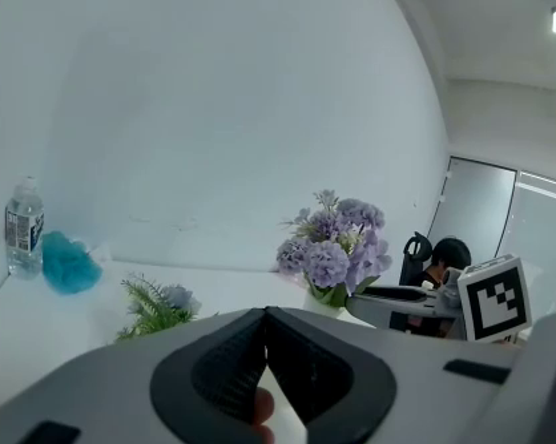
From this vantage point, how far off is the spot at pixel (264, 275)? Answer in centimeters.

About 74.5 cm.

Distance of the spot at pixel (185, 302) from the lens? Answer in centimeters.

About 24.7 cm.

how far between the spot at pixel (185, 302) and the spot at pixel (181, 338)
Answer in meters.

About 0.205 m.

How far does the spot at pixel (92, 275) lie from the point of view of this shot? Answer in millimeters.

About 326 mm.

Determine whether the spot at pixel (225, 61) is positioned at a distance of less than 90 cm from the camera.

Yes.

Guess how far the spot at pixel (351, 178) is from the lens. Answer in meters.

About 0.930 m.

